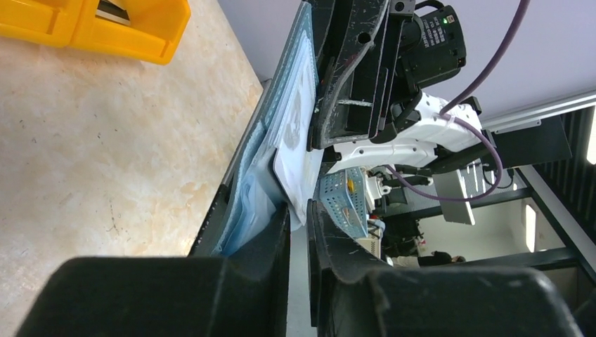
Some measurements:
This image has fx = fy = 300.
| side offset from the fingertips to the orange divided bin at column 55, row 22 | 18cm left |
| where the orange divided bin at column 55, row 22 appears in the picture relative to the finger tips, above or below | above |
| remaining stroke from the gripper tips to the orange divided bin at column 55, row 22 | 14cm |
